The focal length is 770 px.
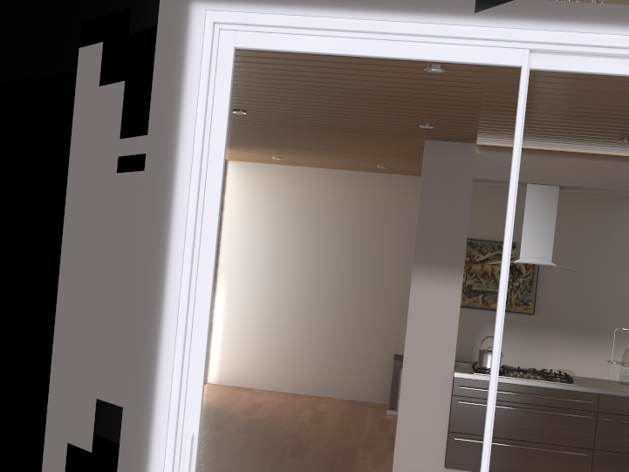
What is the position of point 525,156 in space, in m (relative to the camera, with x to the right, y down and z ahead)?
(1.65, -0.62, 6.07)

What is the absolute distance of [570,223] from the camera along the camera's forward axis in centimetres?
884

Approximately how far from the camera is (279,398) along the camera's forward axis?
8813 millimetres

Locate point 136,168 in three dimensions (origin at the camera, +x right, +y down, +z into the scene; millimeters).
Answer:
(-651, -245, 2840)

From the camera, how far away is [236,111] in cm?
559

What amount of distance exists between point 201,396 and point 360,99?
248cm

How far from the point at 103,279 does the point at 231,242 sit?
647 cm

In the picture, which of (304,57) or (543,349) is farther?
(543,349)

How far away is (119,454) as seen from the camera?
9.26 ft

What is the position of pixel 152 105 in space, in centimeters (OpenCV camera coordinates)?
(-59, -48, 284)

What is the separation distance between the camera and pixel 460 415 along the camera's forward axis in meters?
5.98

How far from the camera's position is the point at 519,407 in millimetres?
5928

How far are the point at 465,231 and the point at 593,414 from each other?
67.0 inches

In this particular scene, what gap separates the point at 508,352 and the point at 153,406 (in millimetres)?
6742

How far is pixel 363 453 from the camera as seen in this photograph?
6771mm

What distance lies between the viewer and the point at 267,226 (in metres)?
9.26

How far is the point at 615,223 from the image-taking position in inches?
346

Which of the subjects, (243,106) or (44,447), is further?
(243,106)

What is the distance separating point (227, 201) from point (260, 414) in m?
2.71

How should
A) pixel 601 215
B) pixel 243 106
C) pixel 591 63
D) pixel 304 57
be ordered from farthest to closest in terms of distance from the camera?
pixel 601 215 → pixel 243 106 → pixel 304 57 → pixel 591 63

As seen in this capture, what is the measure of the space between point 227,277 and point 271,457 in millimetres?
3312

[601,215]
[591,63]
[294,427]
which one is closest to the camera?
[591,63]
